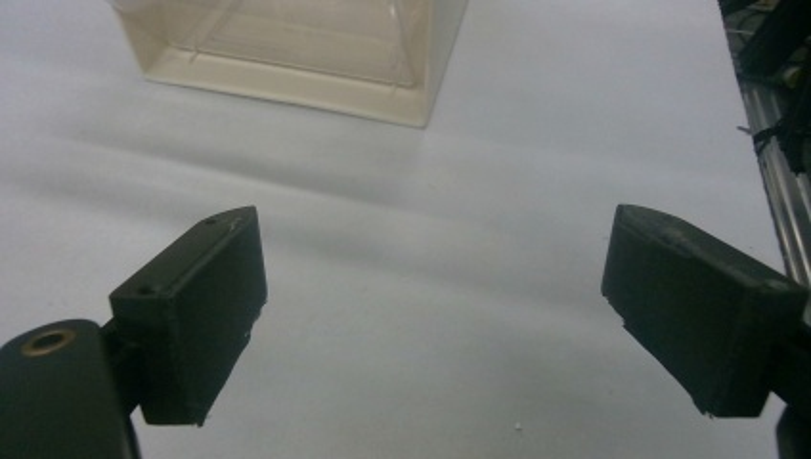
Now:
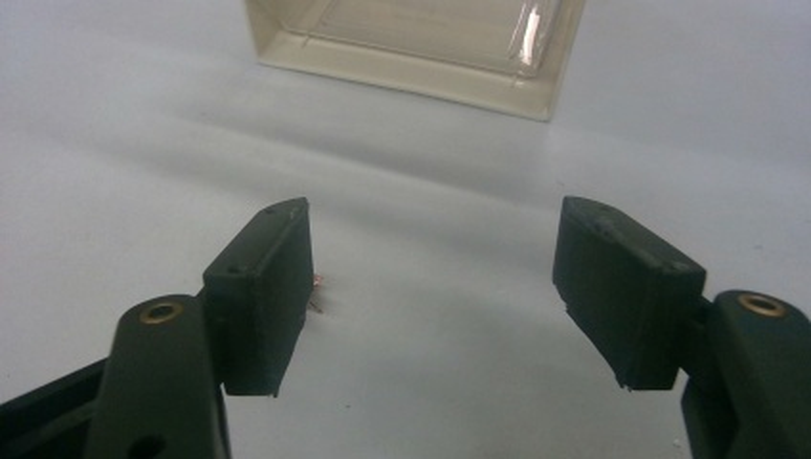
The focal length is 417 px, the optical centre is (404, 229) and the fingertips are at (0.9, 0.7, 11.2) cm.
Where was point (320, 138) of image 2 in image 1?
[202, 153]
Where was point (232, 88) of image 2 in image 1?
[116, 106]
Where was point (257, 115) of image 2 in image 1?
[140, 132]
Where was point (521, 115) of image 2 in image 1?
[398, 123]
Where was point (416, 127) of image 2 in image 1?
[297, 138]
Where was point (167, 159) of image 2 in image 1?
[43, 181]
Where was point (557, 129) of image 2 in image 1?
[432, 134]
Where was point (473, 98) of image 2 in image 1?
[352, 108]
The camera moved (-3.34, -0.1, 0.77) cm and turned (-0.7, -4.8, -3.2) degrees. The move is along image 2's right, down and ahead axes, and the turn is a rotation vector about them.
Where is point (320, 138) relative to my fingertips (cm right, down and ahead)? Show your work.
In image 1: (202, 153)
Lens distortion: small
With the camera's turn undone = (202, 153) rotated by (0.7, 4.8, 3.2) degrees = (248, 141)
Disparity in x = 248 - 320 = -72 px
Pixels from centre = 248 - 404 = -156 px
Depth = (focal length * move right - pixels from centre * move ahead) / disparity = (417 * (-3.34) - (-156) * 0.77) / (-72) = (-1392.78 - (-120.12)) / (-72) = -1272.66 / (-72) = 17.7 cm
Right of the camera = (x - centre x) * depth / focal length = (320 - 404) * 17.7 / 417 = -3.6 cm
Down from the camera = (y - centre y) * depth / focal length = (138 - 229) * 17.7 / 417 = -3.9 cm
Offset = (right, down, depth) - fingertips = (-3.6, -3.9, 17.7) - (0.9, 0.7, 11.2) = (-4.5, -4.6, 6.5) cm
Between the fingers? no
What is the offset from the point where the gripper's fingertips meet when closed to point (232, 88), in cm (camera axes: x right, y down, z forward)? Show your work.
In image 1: (116, 106)
Lens distortion: small
With the camera's turn undone = (116, 106) rotated by (0.7, 4.8, 3.2) degrees = (171, 93)
Disparity in x = 171 - 232 = -61 px
Pixels from centre = 171 - 404 = -233 px
Depth = (focal length * move right - pixels from centre * move ahead) / disparity = (417 * (-3.34) - (-233) * 0.77) / (-61) = (-1392.78 - (-179.41)) / (-61) = -1213.37 / (-61) = 19.9 cm
Right of the camera = (x - centre x) * depth / focal length = (232 - 404) * 19.9 / 417 = -8.2 cm
Down from the camera = (y - centre y) * depth / focal length = (88 - 229) * 19.9 / 417 = -6.7 cm
Offset = (right, down, depth) - fingertips = (-8.2, -6.7, 19.9) - (0.9, 0.7, 11.2) = (-9.1, -7.4, 8.7) cm
Between the fingers? no
